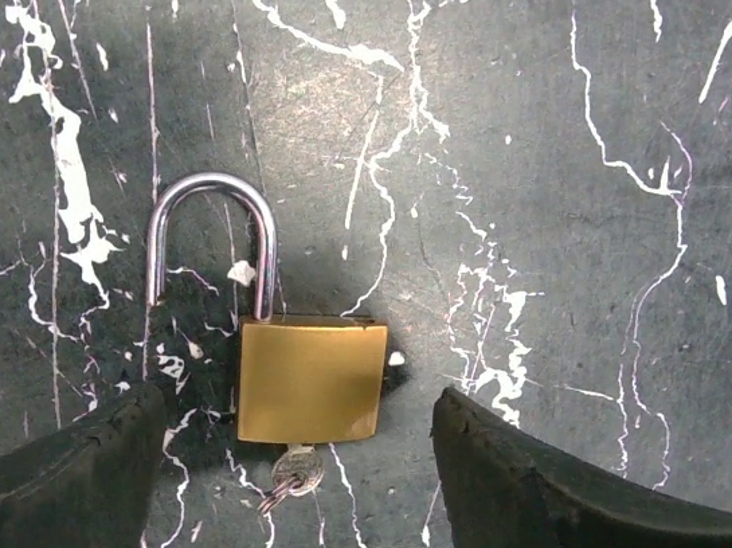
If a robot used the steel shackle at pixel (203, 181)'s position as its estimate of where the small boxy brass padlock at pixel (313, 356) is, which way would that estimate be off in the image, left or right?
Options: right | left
left
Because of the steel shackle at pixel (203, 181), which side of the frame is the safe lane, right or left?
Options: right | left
right
